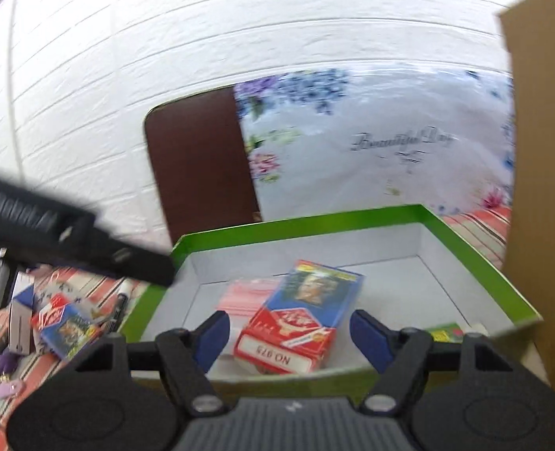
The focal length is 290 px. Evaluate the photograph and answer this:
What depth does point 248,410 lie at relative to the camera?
0.05 meters

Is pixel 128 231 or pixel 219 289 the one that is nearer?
pixel 219 289

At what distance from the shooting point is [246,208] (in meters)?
0.46

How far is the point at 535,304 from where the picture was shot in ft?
0.51

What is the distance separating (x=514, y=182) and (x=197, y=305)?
1.146ft

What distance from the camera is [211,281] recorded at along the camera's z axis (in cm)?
34.7

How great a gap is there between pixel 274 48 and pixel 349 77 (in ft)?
0.41

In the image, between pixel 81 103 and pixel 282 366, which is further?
pixel 81 103

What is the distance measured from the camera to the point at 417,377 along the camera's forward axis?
62 millimetres

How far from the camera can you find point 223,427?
4.6 cm

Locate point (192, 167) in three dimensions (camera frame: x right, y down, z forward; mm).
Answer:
(-137, -94, 451)

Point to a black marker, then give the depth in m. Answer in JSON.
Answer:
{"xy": [121, 302], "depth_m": 0.326}

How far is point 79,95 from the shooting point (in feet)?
1.40

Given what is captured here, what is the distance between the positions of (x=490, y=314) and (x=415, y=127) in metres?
0.32

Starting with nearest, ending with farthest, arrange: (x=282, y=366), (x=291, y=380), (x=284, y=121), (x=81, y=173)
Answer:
(x=291, y=380) → (x=282, y=366) → (x=284, y=121) → (x=81, y=173)

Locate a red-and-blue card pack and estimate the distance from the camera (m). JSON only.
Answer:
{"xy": [302, 316], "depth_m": 0.183}

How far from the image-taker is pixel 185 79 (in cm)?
41.8

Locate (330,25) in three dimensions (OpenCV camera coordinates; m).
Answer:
(0.077, -0.316, 0.375)

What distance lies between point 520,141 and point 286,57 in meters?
0.35
